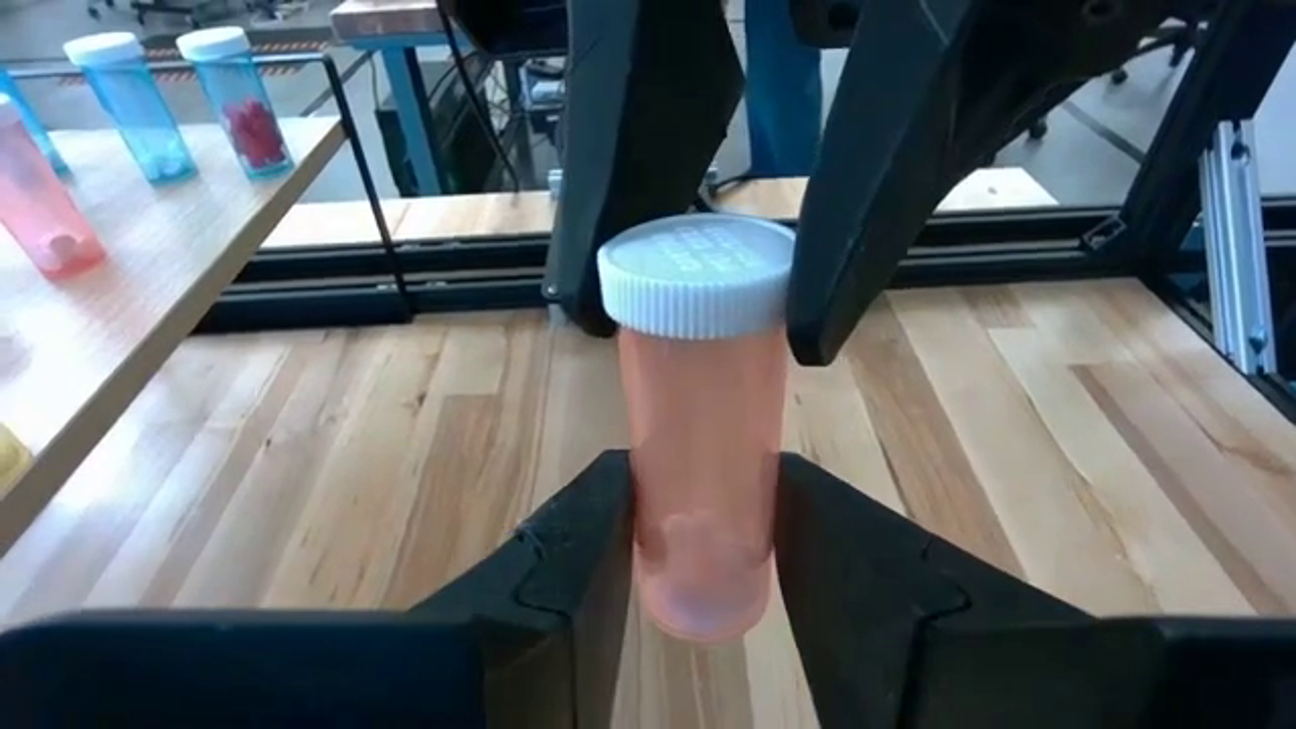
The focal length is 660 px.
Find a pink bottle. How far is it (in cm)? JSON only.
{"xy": [695, 270], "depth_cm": 7.9}
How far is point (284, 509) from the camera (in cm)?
33.9
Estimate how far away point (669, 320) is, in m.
0.077
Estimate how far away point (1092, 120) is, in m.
2.571
